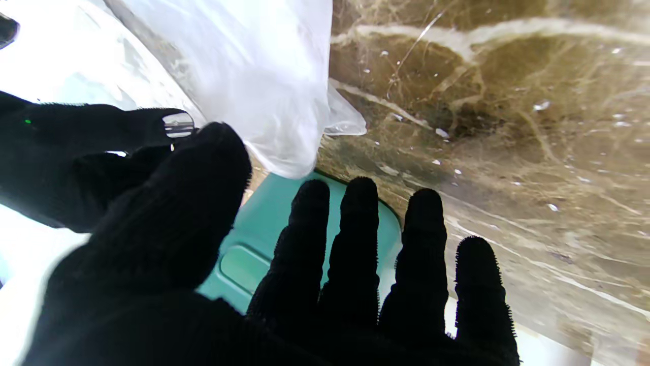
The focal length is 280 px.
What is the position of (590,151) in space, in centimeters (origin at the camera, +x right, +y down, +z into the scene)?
(9.7, -1.3, 10.2)

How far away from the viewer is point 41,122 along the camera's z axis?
133 millimetres

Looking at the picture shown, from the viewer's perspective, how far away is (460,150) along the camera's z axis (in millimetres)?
140

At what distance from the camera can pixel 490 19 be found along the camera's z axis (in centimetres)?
8.2

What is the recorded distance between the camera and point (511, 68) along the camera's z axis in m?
0.091

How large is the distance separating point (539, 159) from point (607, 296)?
0.155 meters

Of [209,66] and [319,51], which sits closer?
[319,51]

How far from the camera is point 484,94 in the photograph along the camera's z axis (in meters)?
0.105

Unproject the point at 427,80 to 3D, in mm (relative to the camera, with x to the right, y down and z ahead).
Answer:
(40, -44, 113)

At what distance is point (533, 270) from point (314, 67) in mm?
222

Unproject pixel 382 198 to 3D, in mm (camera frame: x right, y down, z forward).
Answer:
(48, 10, 252)

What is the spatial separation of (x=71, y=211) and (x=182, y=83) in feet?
0.513

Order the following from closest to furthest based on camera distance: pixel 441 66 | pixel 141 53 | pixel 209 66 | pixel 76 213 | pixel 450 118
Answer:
pixel 441 66 < pixel 450 118 < pixel 76 213 < pixel 209 66 < pixel 141 53

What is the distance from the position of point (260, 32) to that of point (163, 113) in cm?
7.9

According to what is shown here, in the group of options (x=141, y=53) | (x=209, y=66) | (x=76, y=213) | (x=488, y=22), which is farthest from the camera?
(x=141, y=53)

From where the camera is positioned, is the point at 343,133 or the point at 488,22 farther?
the point at 343,133

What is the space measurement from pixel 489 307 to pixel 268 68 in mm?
163

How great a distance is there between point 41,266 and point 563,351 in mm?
1297

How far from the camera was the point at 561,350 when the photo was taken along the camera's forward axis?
424 millimetres

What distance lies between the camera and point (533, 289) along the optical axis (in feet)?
0.822

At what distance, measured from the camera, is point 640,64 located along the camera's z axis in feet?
0.235

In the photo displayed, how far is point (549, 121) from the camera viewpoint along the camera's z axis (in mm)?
100

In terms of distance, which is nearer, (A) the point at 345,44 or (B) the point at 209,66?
(A) the point at 345,44
